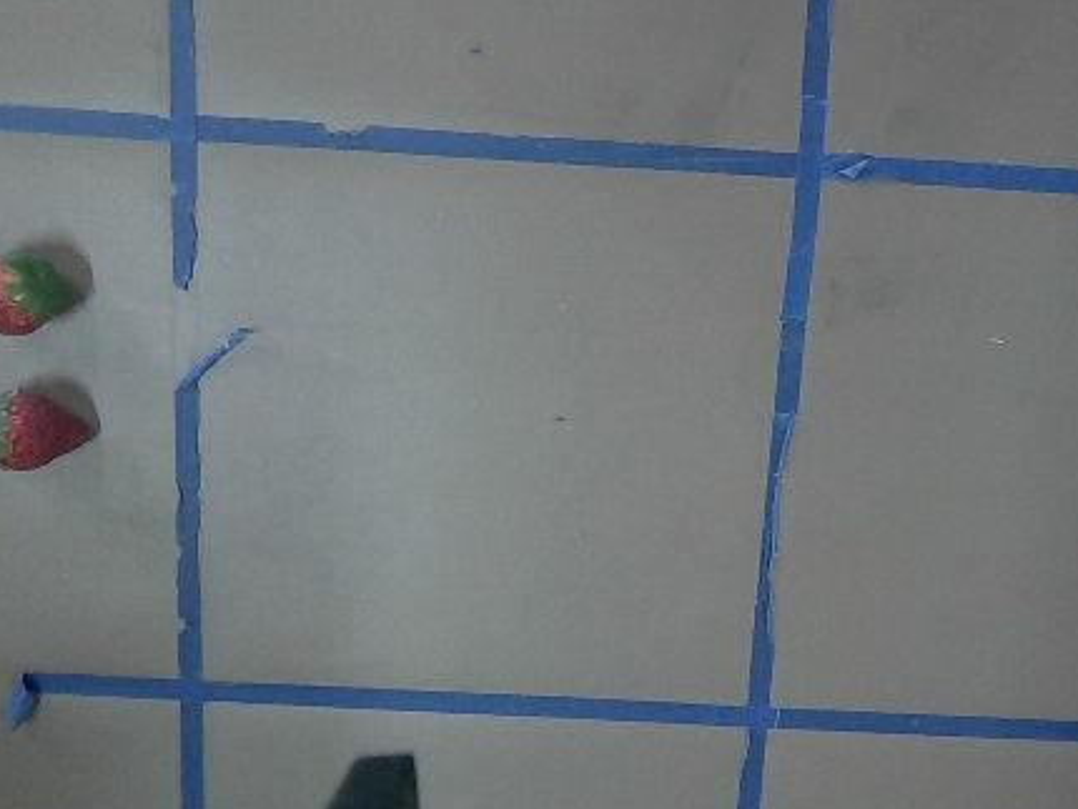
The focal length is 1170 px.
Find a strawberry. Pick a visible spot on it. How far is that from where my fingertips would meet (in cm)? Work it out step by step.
Where the fingertips would meet: pixel (766, 775), depth ≈ 16.0 cm
Strawberry: pixel (31, 429), depth ≈ 44.3 cm
Ahead = object depth − fingertip depth = 44.3 − 16.0 = 28.3 cm
Right of the fingertips ≈ -25.9 cm
Down from the fingertips ≈ -3.0 cm
Distance = √(ahead² + right² + down²) = √(28.3² + (-25.9)² + (-3.0)²) = 38.5 cm
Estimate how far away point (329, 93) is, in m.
0.445
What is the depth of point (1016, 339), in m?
0.472
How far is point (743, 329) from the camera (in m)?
0.468
